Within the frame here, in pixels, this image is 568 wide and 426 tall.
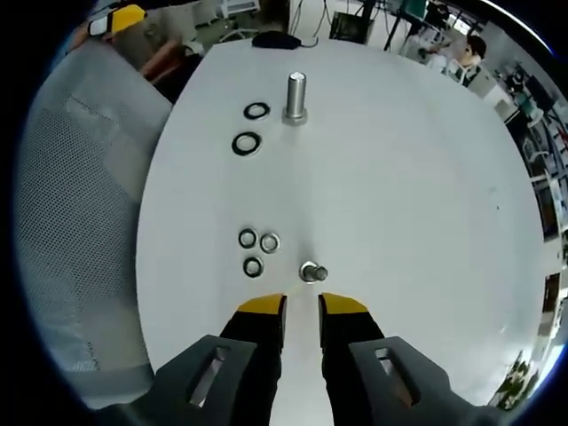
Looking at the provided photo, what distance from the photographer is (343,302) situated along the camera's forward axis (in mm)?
90

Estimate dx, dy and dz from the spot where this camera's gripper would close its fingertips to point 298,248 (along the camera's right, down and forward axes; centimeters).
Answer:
(-1.0, -2.1, 4.2)

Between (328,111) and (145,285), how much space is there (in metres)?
0.314

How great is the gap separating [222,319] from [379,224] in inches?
7.17

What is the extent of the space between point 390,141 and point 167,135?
0.312 meters

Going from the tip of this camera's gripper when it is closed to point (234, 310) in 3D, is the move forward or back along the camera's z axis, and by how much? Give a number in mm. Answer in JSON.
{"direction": "forward", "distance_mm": 21}

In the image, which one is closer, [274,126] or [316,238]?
[316,238]

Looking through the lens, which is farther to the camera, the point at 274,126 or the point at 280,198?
the point at 274,126

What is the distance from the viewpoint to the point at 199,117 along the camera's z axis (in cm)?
21.6

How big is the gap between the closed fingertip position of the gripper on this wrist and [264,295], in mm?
53

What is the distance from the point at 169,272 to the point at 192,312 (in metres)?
0.047

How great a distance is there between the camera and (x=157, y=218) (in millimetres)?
169

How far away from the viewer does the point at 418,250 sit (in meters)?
0.175

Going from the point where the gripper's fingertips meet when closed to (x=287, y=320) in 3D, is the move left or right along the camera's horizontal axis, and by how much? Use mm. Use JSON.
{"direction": "left", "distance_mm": 20}

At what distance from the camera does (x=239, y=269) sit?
0.161 meters

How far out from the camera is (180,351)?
0.413 ft

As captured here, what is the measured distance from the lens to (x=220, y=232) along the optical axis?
0.170m

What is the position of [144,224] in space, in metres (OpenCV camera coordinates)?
(-0.179, 0.016, 0.166)

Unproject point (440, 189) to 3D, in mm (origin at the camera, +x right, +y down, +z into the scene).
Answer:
(197, -30, 202)

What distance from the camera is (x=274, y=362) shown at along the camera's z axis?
5.2cm

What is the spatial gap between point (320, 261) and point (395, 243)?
0.083 m

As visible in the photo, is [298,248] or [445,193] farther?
[445,193]

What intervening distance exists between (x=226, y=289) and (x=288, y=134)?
0.595 ft

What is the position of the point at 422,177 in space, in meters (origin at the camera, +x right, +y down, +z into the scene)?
(0.166, -0.044, 0.205)

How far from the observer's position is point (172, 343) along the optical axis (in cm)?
12.8
